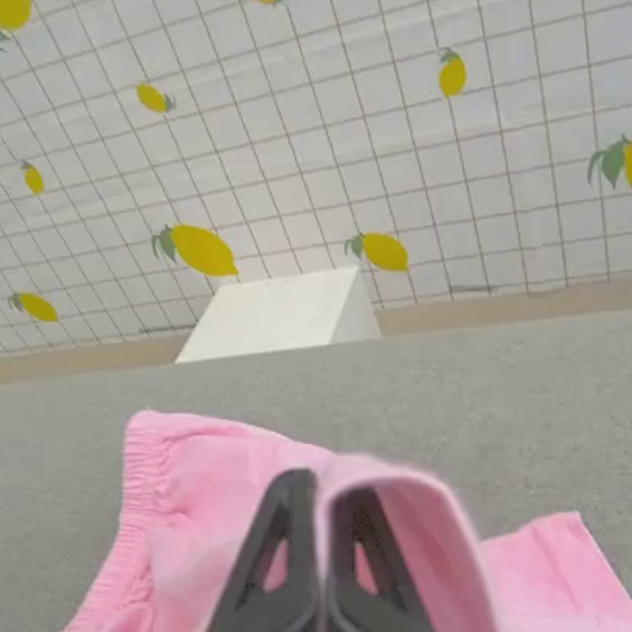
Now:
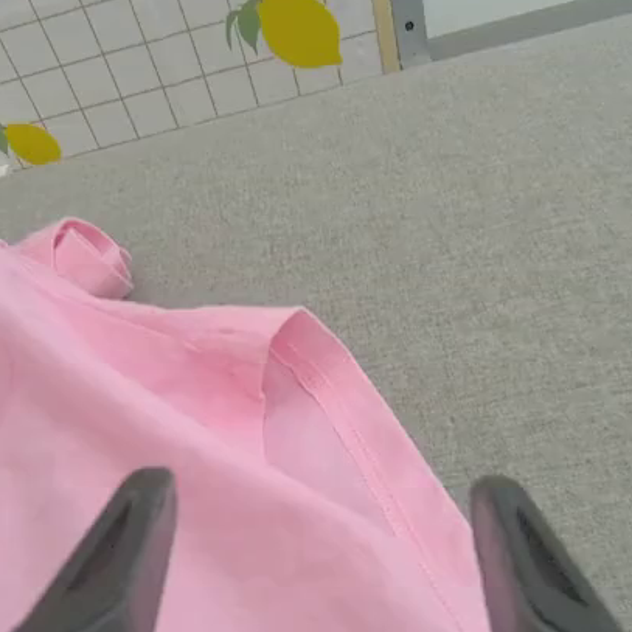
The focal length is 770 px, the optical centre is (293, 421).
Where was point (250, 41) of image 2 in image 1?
[611, 177]
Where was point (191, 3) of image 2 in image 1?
[560, 142]
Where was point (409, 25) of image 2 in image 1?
out of view
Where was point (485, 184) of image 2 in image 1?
out of view
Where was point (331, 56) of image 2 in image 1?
out of view
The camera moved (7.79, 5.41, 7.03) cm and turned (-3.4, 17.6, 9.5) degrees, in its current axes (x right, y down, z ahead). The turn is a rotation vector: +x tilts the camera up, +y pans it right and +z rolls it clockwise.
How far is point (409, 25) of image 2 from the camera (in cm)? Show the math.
Same point in image 1: out of view, so can't triangulate
Depth by eye ≈ 96.3 cm
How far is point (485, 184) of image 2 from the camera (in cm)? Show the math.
Same point in image 1: out of view, so can't triangulate
Depth by eye ≈ 28.6 cm
